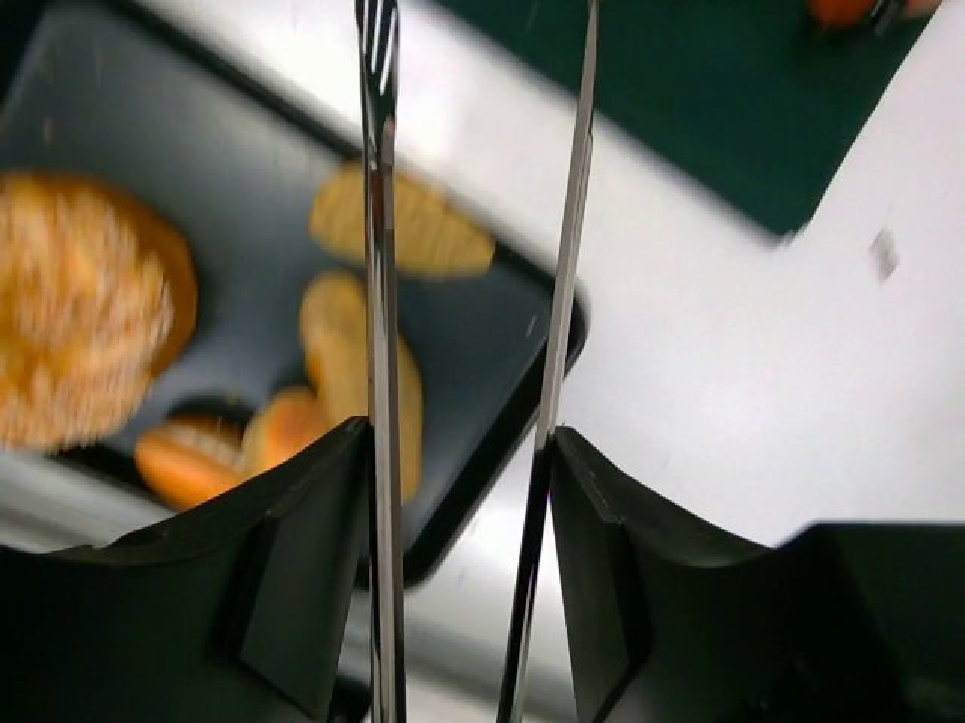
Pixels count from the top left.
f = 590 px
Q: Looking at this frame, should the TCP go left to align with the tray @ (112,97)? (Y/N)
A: Y
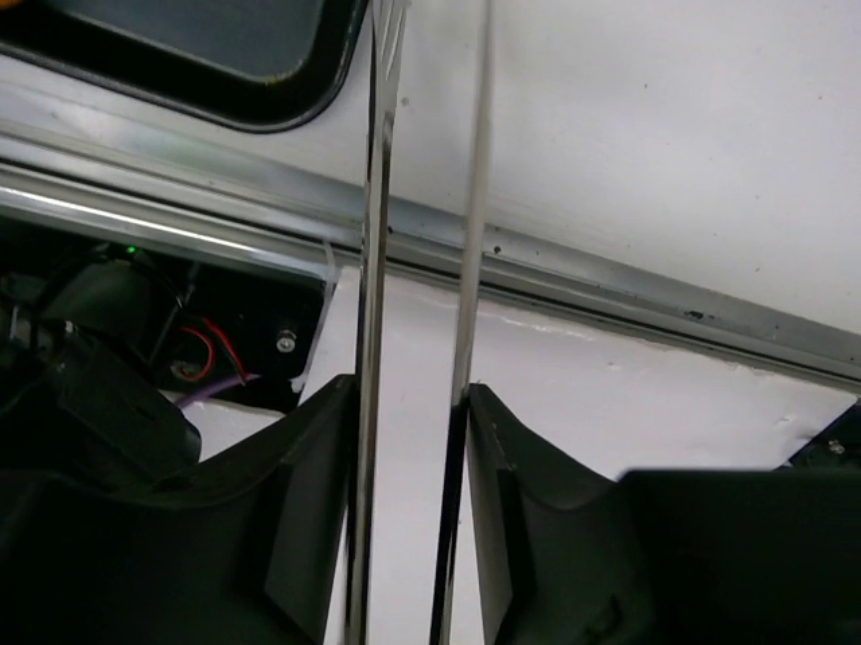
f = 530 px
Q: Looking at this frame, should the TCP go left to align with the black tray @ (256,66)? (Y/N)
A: Y
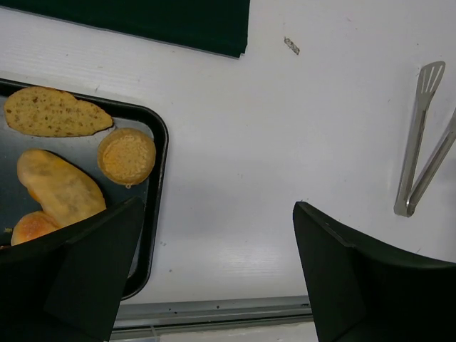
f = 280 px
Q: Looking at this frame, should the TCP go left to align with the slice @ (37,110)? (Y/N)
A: Y
